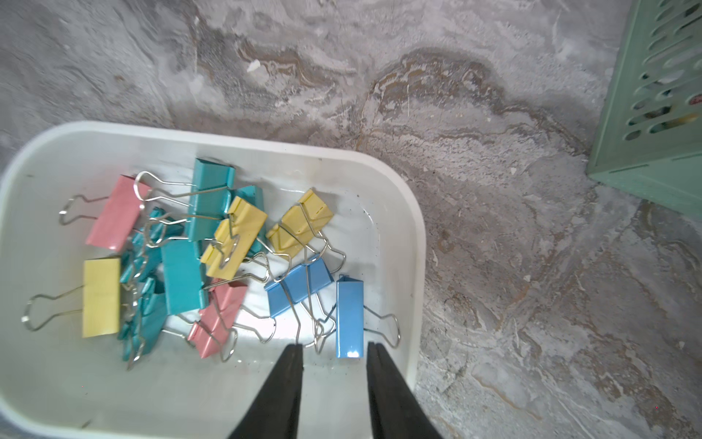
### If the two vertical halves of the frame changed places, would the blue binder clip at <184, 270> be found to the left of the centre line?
no

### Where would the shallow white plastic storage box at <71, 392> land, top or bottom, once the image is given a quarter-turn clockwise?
top

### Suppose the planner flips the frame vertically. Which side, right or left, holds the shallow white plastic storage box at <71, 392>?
left

